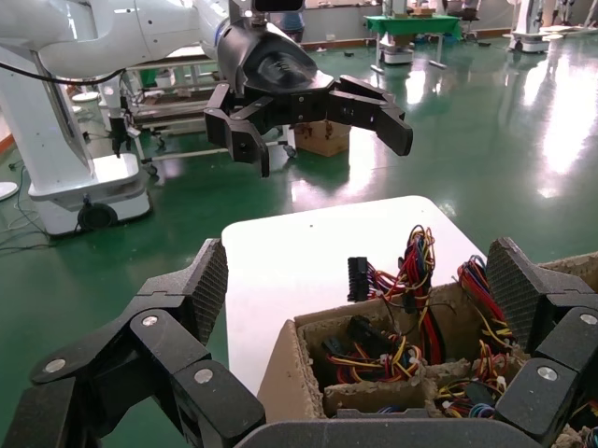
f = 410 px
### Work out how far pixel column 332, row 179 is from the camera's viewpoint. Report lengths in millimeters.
roughly 2780 mm

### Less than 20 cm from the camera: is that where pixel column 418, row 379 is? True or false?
false

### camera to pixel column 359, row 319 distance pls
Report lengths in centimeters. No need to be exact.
roughly 40 cm

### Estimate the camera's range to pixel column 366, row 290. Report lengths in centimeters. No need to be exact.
roughly 43 cm

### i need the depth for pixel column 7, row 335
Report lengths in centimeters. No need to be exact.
roughly 181 cm

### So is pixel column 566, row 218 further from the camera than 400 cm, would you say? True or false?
false

